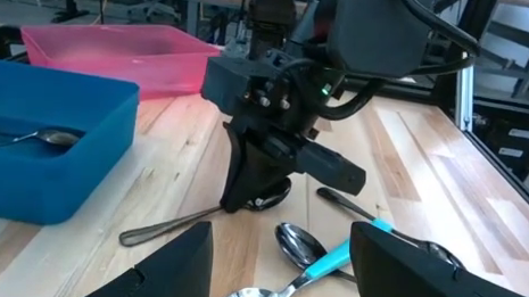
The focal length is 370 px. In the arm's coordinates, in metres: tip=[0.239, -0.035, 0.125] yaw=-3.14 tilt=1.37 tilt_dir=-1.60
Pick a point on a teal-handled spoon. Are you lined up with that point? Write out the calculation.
Teal-handled spoon: at (292, 286)
Spot straight below the gripper: below the picture
Gap right in the picture ≈ 0.043 m
Gap up in the picture ≈ 0.102 m
Picture right, in the arm's axes = (cos(yaw), sin(yaw)) = (cos(-3.14), sin(-3.14)) = (-1.000, -0.002)
Picture up, in the arm's axes = (-sin(yaw), cos(yaw)) = (0.002, -1.000)
Move = gap right * picture right + gap up * picture up = 0.043 * (-1.000, -0.002) + 0.102 * (0.002, -1.000) = (-0.043, -0.102) m
New position = tip + move = (0.239, -0.035) + (-0.043, -0.102) = (0.196, -0.137) m
Distance to move = sqrt((-0.043)^2 + (-0.102)^2) = 0.111 m
Lined up (within 0.02 m)? 0.111 >= 0.02, so no
